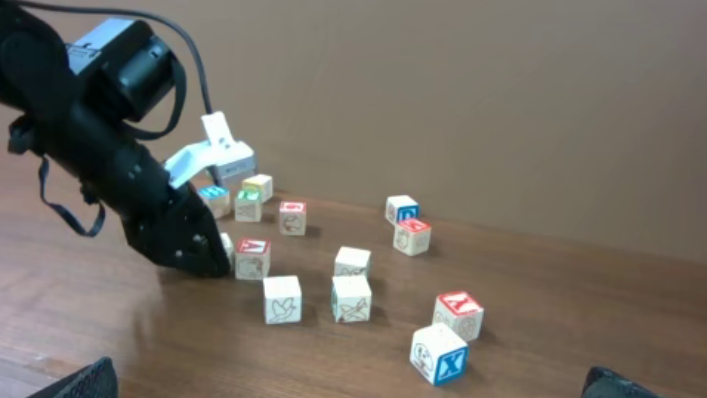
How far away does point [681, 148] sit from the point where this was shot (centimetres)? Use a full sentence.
The camera sees point [681, 148] at a depth of 53.5 centimetres.
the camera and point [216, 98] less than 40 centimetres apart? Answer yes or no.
No.
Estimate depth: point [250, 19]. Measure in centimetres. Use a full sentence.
Measured from the camera, point [250, 19] is 60.4 centimetres away.
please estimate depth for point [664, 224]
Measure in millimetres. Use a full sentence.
In this image, the depth of point [664, 224] is roughly 569 millimetres.
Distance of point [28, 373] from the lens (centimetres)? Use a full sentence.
The distance from the camera to point [28, 373] is 33.7 centimetres.
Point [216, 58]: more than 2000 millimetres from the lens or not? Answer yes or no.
No.
